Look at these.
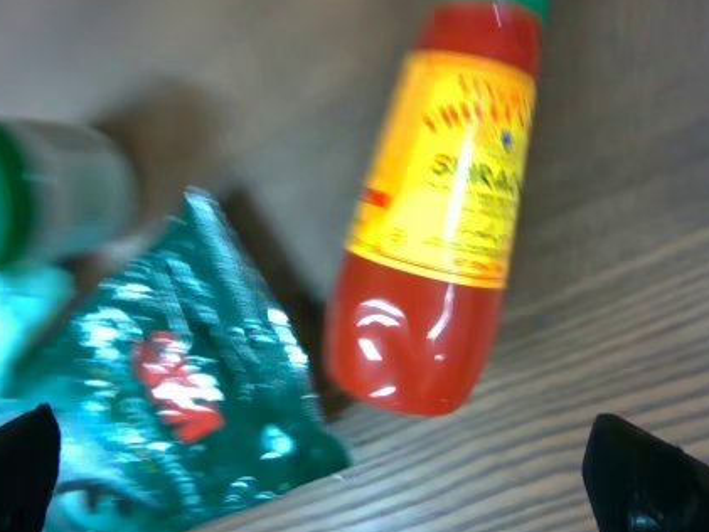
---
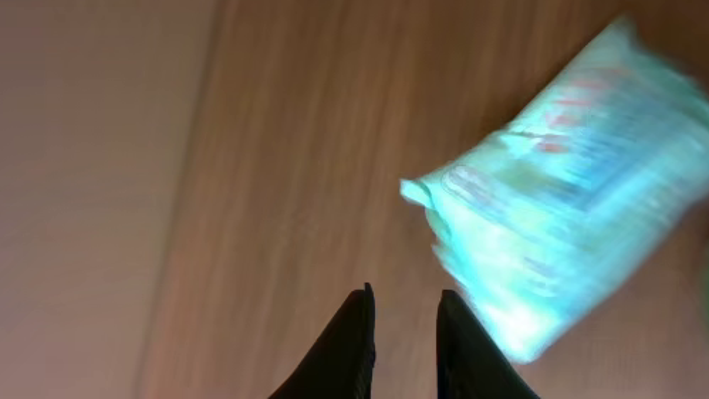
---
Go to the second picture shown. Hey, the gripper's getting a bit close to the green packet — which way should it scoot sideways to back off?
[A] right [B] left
[B] left
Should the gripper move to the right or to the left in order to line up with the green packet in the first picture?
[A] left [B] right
[A] left
